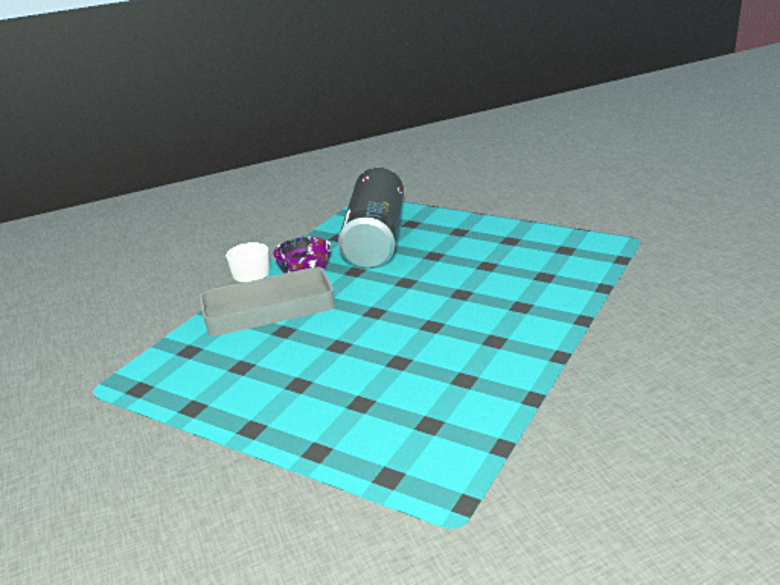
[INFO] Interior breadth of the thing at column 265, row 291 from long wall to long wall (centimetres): 4.9 centimeters
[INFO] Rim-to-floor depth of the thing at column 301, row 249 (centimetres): 1.3 centimeters
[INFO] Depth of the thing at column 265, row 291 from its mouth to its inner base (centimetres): 1.5 centimeters
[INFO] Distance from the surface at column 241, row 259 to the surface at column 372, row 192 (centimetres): 14.3 centimeters
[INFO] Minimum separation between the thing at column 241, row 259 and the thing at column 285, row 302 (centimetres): 2.8 centimeters
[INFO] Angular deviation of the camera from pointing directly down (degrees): 60°
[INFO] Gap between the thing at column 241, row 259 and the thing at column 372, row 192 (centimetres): 6.9 centimeters
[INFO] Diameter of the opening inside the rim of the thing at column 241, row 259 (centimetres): 3.6 centimeters
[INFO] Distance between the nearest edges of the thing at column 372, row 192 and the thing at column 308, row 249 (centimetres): 1.1 centimeters
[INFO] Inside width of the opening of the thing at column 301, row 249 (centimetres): 5.3 centimeters
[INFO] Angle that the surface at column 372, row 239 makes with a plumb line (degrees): 0°
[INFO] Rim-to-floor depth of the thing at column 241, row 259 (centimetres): 1.7 centimeters
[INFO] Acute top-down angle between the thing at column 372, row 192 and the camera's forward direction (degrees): 7°
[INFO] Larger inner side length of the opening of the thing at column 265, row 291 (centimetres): 10.8 centimeters
